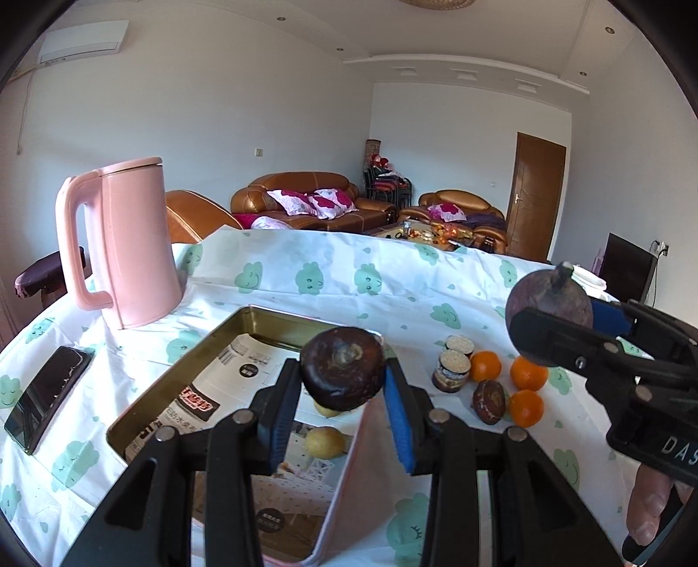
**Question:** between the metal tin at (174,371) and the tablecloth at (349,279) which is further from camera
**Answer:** tablecloth

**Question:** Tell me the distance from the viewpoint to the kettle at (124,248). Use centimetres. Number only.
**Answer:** 24.2

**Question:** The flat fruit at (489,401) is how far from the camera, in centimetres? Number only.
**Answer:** 19.5

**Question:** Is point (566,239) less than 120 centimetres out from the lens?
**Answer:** no

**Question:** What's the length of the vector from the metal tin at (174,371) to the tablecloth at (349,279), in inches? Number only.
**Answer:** 11.8

